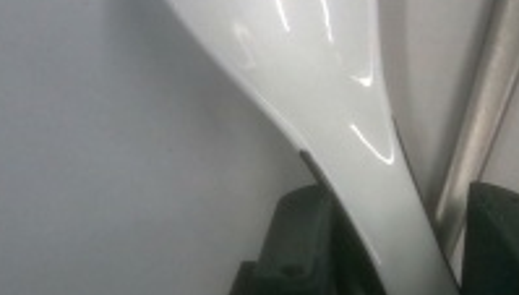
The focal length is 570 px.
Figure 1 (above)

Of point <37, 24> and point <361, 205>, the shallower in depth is point <361, 205>.
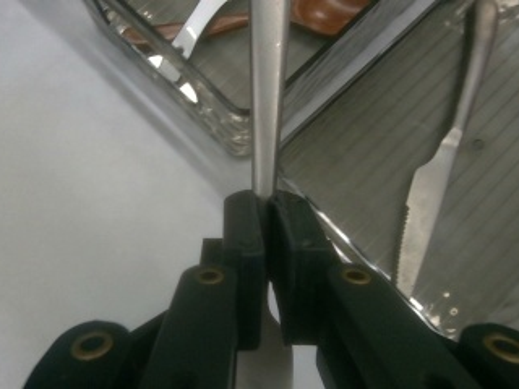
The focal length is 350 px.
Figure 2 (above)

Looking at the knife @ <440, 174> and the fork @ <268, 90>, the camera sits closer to the fork.
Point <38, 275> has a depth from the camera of 0.20 meters.
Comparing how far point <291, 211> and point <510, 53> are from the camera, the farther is point <510, 53>.
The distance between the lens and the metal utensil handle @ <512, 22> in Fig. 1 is 0.12 meters.
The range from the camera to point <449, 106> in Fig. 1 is 0.12 meters.
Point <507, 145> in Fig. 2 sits 0.25 meters from the camera.
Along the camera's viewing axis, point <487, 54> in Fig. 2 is 0.25 meters out.
